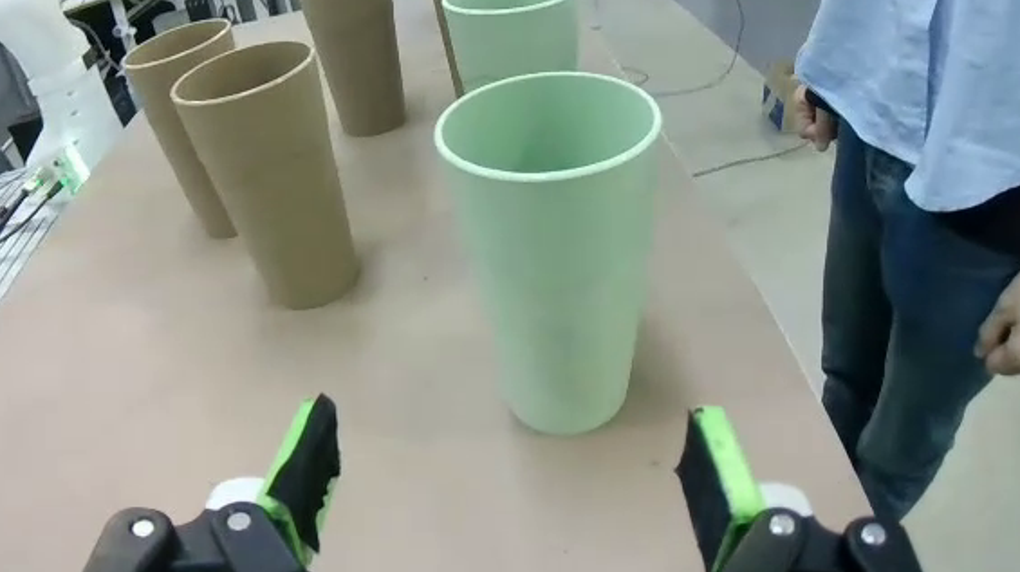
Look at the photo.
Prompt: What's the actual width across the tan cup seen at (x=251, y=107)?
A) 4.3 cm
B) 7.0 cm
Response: B

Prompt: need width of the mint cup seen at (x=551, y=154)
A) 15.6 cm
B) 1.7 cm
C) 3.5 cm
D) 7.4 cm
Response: D

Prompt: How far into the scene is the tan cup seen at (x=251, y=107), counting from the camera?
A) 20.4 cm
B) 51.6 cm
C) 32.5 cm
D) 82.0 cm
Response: C

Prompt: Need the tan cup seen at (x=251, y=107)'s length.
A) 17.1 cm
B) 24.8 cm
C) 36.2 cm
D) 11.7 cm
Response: A

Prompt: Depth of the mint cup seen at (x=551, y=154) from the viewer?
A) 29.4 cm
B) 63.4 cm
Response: A

